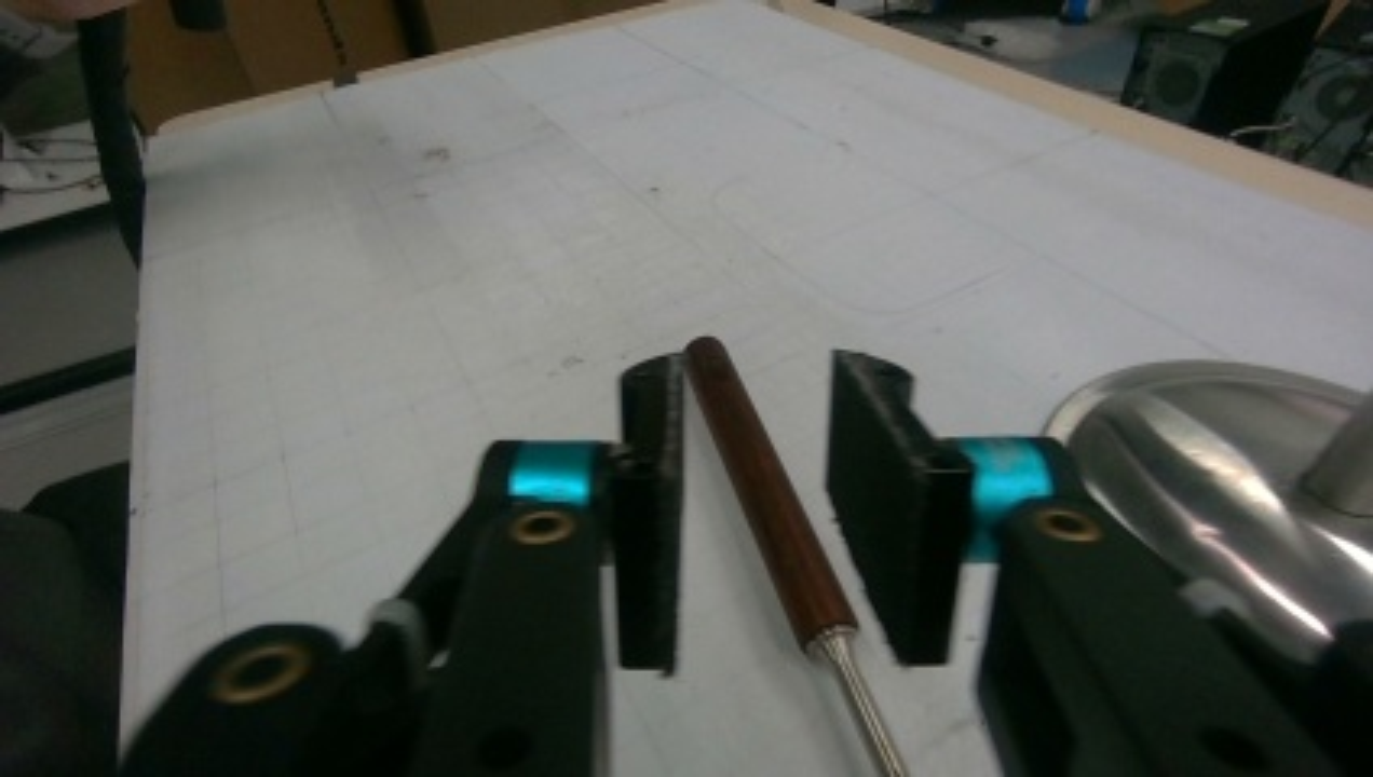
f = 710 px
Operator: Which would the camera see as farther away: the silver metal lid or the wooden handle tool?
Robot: silver metal lid
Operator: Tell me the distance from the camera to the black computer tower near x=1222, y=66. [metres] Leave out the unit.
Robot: 1.366
